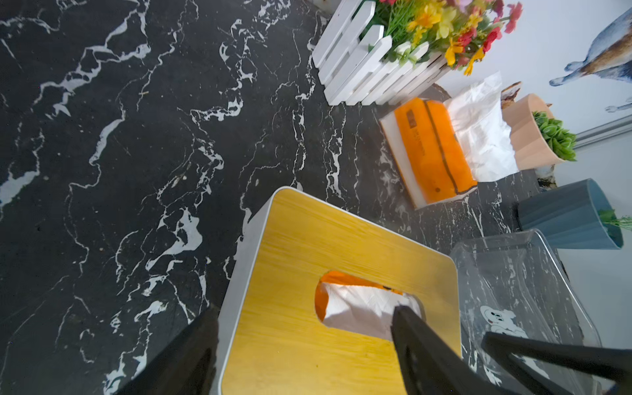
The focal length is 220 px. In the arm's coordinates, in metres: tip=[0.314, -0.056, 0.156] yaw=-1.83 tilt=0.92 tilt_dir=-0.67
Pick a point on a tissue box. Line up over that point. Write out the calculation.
Tissue box: at (279, 351)
Where the gripper would land: (270, 305)
Offset right in the image ~ 0.007 m
Offset up in the image ~ -0.024 m
Image right, in the arm's axes = (cos(yaw), sin(yaw)) = (cos(-1.83), sin(-1.83)) = (-0.256, -0.967)
Image up, in the arm's axes = (-sin(yaw), cos(yaw)) = (0.967, -0.256)
Move = offset right * image right + offset up * image up = 0.007 * (-0.256, -0.967) + (-0.024) * (0.967, -0.256) = (-0.025, -0.001) m
Goal = tip + move = (0.314, -0.056) + (-0.025, -0.001) = (0.289, -0.057) m
Length of the move = sqrt((-0.025)**2 + (-0.001)**2) = 0.025 m
Already lined up (within 0.02 m)? 0.025 >= 0.02, so no
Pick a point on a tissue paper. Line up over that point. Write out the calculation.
Tissue paper: at (481, 129)
Where the gripper would land: (270, 305)
Offset right in the image ~ 0.293 m
Offset up in the image ~ 0.200 m
Image right, in the arm's axes = (cos(yaw), sin(yaw)) = (cos(-1.83), sin(-1.83)) = (-0.256, -0.967)
Image up, in the arm's axes = (-sin(yaw), cos(yaw)) = (0.967, -0.256)
Move = offset right * image right + offset up * image up = 0.293 * (-0.256, -0.967) + 0.200 * (0.967, -0.256) = (0.118, -0.335) m
Goal = tip + move = (0.314, -0.056) + (0.118, -0.335) = (0.432, -0.391) m
Length of the move = sqrt(0.118**2 + (-0.335)**2) = 0.355 m
Already lined up (within 0.02 m)? 0.355 >= 0.02, so no
